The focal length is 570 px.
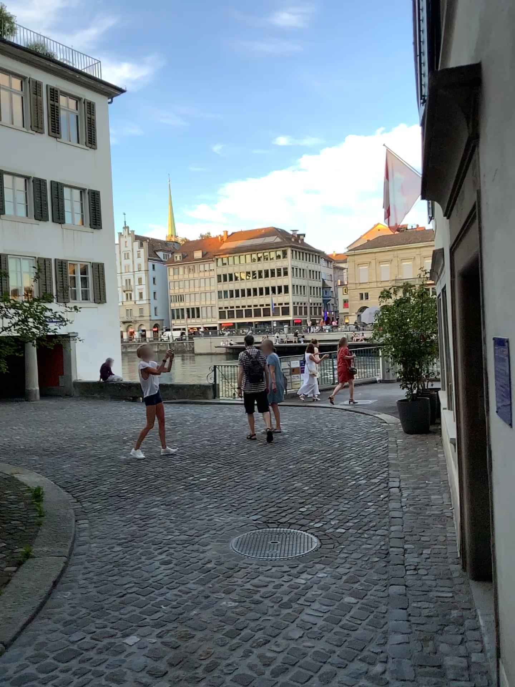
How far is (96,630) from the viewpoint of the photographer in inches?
124

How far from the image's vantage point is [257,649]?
2.96m

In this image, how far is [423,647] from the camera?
2957 mm

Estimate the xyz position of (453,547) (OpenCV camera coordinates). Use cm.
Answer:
(146, 157, 425)

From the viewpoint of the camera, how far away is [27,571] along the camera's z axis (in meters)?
3.81

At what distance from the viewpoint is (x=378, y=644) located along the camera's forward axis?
3.00m

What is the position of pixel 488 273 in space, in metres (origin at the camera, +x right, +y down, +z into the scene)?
(0.84, -0.22, 2.07)

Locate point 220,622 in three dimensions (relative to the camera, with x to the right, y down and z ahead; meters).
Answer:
(-0.21, 1.61, 3.23)

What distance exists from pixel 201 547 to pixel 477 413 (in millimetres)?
2278

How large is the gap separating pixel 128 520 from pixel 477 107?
167 inches

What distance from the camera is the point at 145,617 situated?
10.8ft

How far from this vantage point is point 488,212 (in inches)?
80.7

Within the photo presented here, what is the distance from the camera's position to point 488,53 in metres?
1.77

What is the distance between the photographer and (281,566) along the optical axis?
4000 millimetres
